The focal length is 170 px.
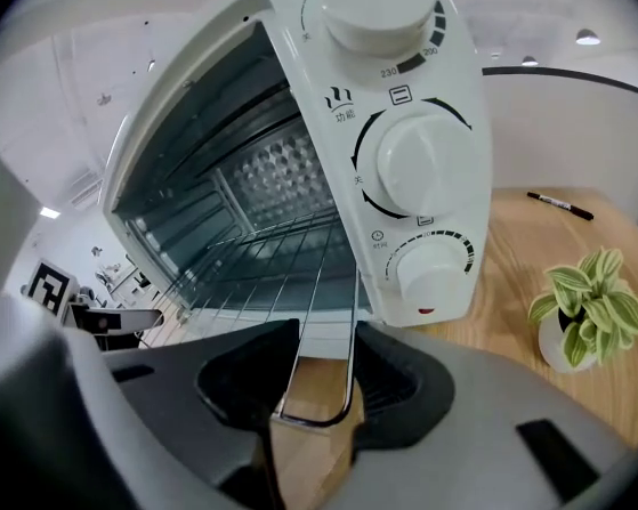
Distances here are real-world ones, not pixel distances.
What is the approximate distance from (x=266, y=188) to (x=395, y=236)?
0.338m

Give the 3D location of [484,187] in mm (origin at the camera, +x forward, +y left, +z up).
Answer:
(56, -77, 30)

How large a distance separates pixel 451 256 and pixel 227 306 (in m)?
0.277

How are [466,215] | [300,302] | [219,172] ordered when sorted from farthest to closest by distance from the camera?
[219,172]
[300,302]
[466,215]

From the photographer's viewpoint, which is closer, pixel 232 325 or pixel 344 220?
pixel 344 220

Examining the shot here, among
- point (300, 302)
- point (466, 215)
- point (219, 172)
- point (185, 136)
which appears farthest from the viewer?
point (219, 172)

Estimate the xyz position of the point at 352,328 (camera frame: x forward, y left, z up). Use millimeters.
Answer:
(146, -29, -65)

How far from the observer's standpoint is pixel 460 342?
0.389 feet

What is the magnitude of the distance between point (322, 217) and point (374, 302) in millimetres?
252

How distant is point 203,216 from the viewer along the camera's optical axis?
31.7cm

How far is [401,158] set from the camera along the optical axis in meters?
0.053

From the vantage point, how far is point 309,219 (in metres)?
0.360

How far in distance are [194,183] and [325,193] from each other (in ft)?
0.908

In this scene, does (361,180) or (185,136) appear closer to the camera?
(361,180)

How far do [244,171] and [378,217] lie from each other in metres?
0.358

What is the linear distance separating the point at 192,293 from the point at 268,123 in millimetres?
318

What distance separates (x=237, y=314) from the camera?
21.9 centimetres

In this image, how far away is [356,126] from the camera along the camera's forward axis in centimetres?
5.4

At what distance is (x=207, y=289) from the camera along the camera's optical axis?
0.963 feet

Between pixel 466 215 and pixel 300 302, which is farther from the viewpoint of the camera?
pixel 300 302

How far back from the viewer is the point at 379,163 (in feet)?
0.195

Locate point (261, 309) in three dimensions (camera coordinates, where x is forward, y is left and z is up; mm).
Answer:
(212, 73, -71)

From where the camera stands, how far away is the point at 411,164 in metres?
0.053
